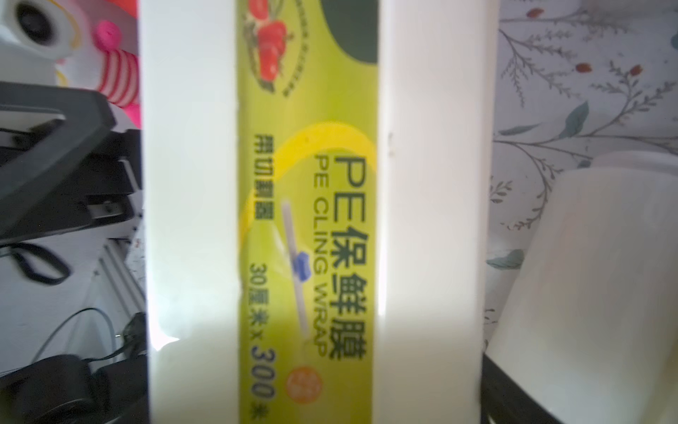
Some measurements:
The gripper needs to line up with the yellow-green label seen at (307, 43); what side-to-side move does that take, in millimeters? Roughly is fine.
Answer: 7 mm to the left
